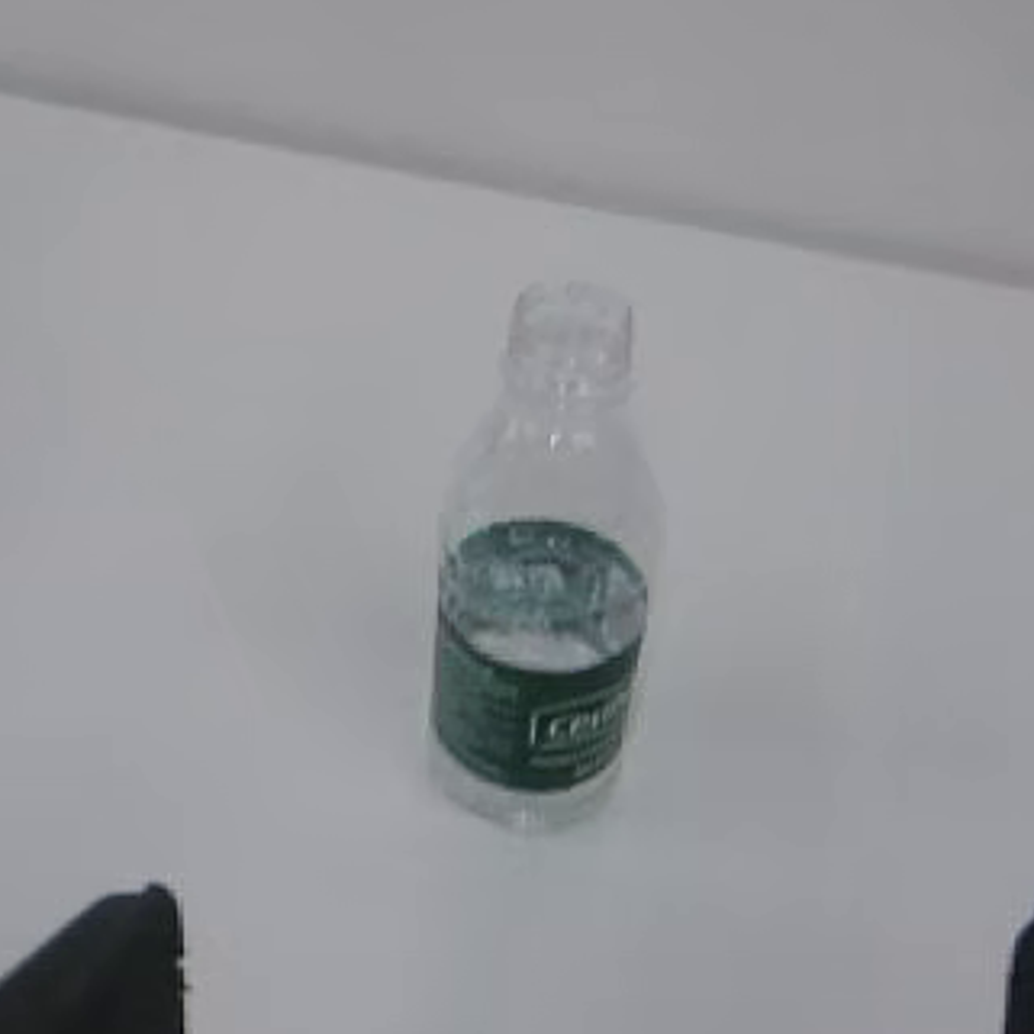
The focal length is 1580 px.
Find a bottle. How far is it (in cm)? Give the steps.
Pixel: (549, 523)
Edge pixels: (441, 539), (648, 572)
Apparent span = √((648 - 441)² + (572 - 539)²) = 210 px
Real span ≈ 5.4 cm
Depth = focal length × real span / apparent span = 1580 × 5.4 / 210 = 40.6 cm
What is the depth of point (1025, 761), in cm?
50.8
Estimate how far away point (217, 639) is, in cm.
50.2
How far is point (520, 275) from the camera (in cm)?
65.5
